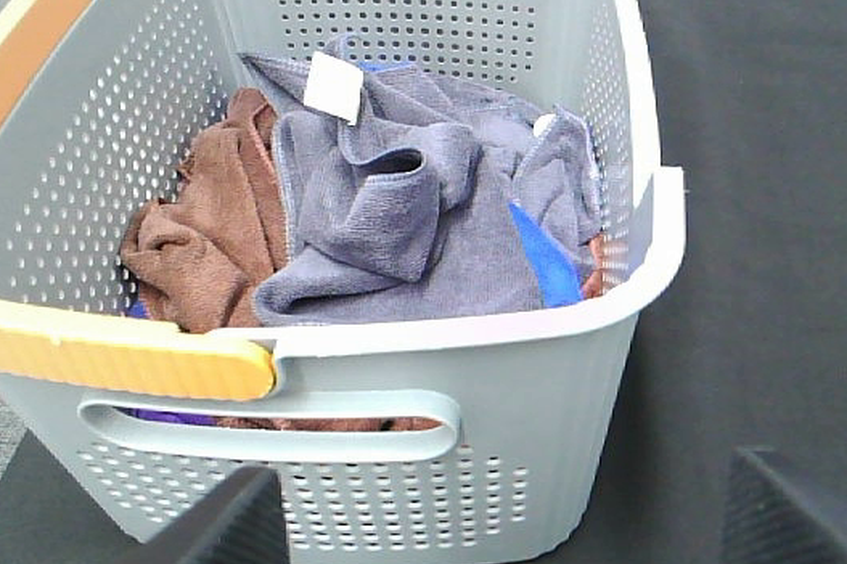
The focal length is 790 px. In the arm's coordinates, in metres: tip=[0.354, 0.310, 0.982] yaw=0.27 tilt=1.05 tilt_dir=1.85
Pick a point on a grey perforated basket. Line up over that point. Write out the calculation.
Grey perforated basket: at (386, 502)
Spot straight below the gripper: below the image
Gap right in the image ≈ -0.040 m
Gap up in the image ≈ 0.084 m
Image right, in the arm's axes = (cos(yaw), sin(yaw)) = (cos(0.27), sin(0.27)) = (0.964, 0.267)
Image up, in the arm's axes = (-sin(yaw), cos(yaw)) = (-0.267, 0.964)
Move = gap right · image right + gap up · image up = -0.040 · (0.964, 0.267) + 0.084 · (-0.267, 0.964) = (-0.061, 0.070) m
Target = tip + move = (0.354, 0.310) + (-0.061, 0.070) = (0.293, 0.380) m
Distance to move = √((-0.061)² + 0.070²) = 0.093 m
Lined up to begin with (within 0.02 m)? 0.093 ≥ 0.02, so no
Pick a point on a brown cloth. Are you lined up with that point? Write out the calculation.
Brown cloth: at (203, 219)
Spot straight below the gripper: below the image
Gap right in the image ≈ -0.156 m
Gap up in the image ≈ 0.254 m
Image right, in the arm's axes = (cos(yaw), sin(yaw)) = (cos(0.27), sin(0.27)) = (0.964, 0.267)
Image up, in the arm's axes = (-sin(yaw), cos(yaw)) = (-0.267, 0.964)
Move = gap right · image right + gap up · image up = -0.156 · (0.964, 0.267) + 0.254 · (-0.267, 0.964) = (-0.218, 0.203) m
Target = tip + move = (0.354, 0.310) + (-0.218, 0.203) = (0.136, 0.513) m
Distance to move = √((-0.218)² + 0.203²) = 0.298 m
Lined up (within 0.02 m)? 0.298 ≥ 0.02, so no
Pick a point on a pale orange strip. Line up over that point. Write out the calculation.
Pale orange strip: at (130, 365)
Spot straight below the gripper: below the image
Gap right in the image ≈ -0.101 m
Gap up in the image ≈ 0.076 m
Image right, in the arm's axes = (cos(yaw), sin(yaw)) = (cos(0.27), sin(0.27)) = (0.964, 0.267)
Image up, in the arm's axes = (-sin(yaw), cos(yaw)) = (-0.267, 0.964)
Move = gap right · image right + gap up · image up = -0.101 · (0.964, 0.267) + 0.076 · (-0.267, 0.964) = (-0.118, 0.046) m
Target = tip + move = (0.354, 0.310) + (-0.118, 0.046) = (0.236, 0.356) m
Distance to move = √((-0.118)² + 0.046²) = 0.127 m
Lined up to begin with (within 0.02 m)? 0.127 ≥ 0.02, so no
